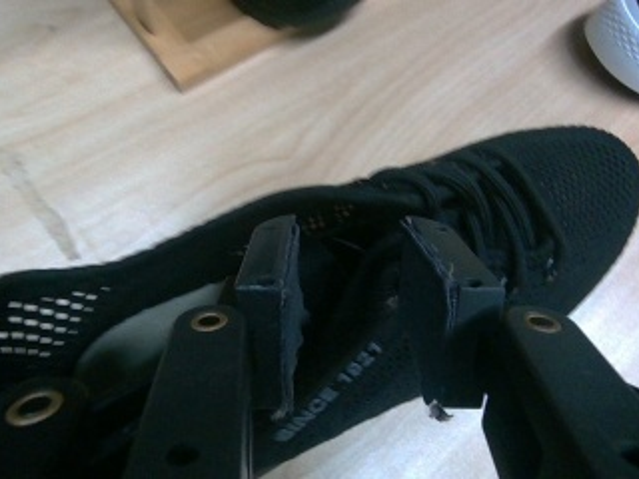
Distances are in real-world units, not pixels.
est. distance the spot at (324, 156) to the spot at (514, 420):
19.4 centimeters
the spot at (212, 202) range from camera:
22.6 centimeters
the spot at (90, 76) camera range:
24.5 centimeters
direct distance the spot at (90, 162)–the spot at (90, 76):
5.7 centimeters
distance from camera to the spot at (4, 162):
22.1 centimeters
the spot at (514, 420) vs the spot at (162, 182) nearer:
The spot at (514, 420)
the spot at (90, 162) range from camera:
22.6 centimeters
depth at the spot at (324, 156):
24.4 centimeters
